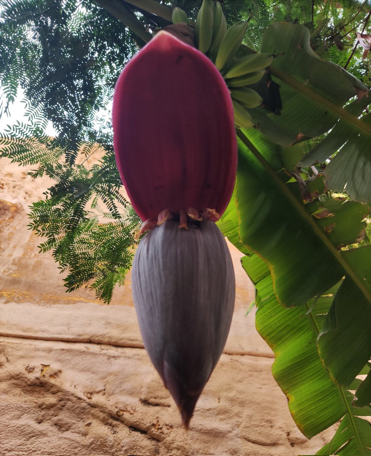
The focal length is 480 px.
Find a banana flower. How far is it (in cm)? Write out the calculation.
Position in the image: (178, 209)
Opposite edges: (167, 34), (186, 428)
Apparent size = √((186 − 167)² + (428 − 34)²) = 394 px
True size ≈ 38.1 cm
Distance from the camera = focal length × true size / apparent size = 480 × 38.1 / 394 = 46.4 cm
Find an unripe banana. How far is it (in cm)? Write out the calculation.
Position in the image: (249, 64)
Opposite edges: (224, 75), (272, 55)
Apparent size = √((272 − 224)² + (75 − 55)²) = 52 px
True size ≈ 7.8 cm
Distance from the camera = focal length × true size / apparent size = 480 × 7.8 / 52 = 72.0 cm
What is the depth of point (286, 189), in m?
0.972
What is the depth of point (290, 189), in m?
0.978
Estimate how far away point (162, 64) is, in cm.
46.3
